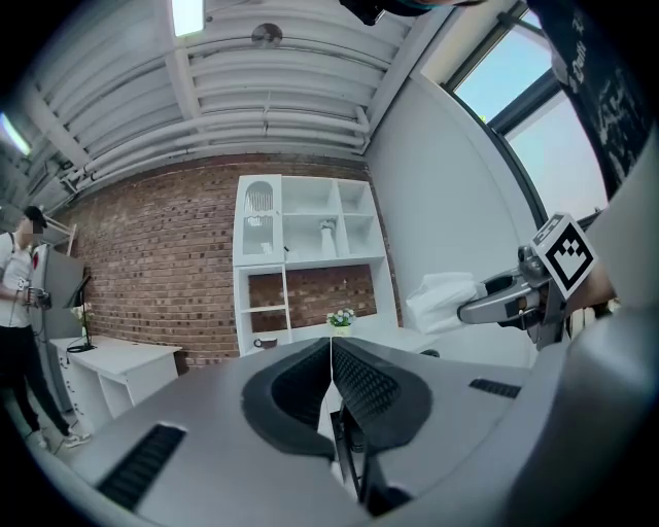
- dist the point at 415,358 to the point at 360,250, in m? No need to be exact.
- Straight line: 1.25 m.
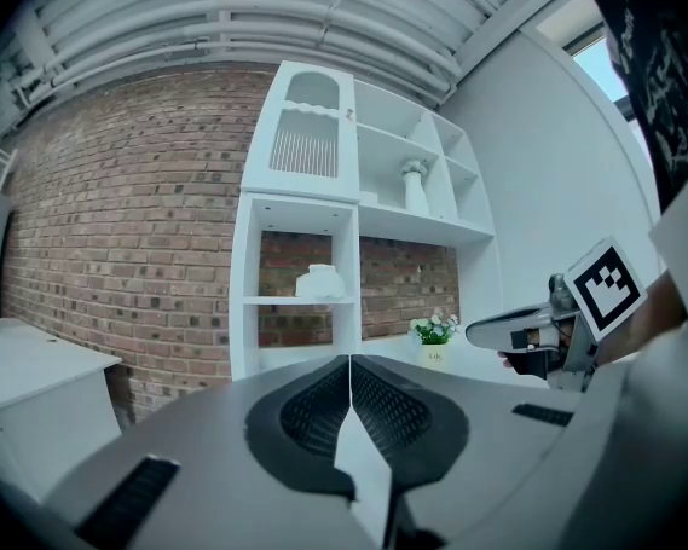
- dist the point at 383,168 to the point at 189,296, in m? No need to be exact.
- Straight line: 0.94 m.
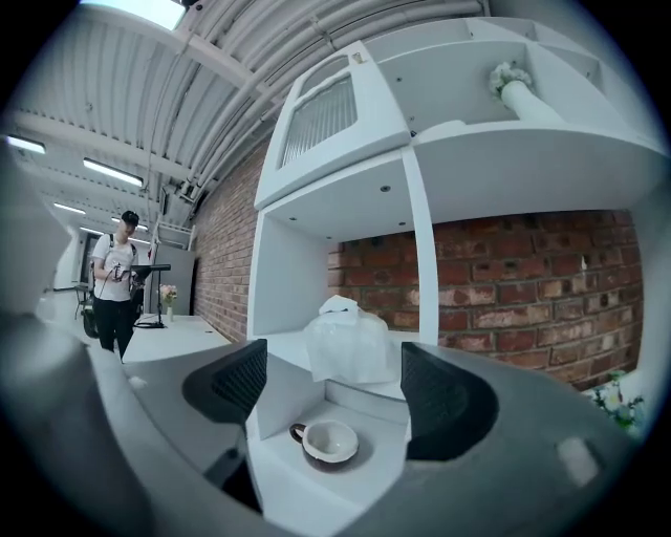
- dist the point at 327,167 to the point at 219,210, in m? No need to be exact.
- Straight line: 1.85 m.
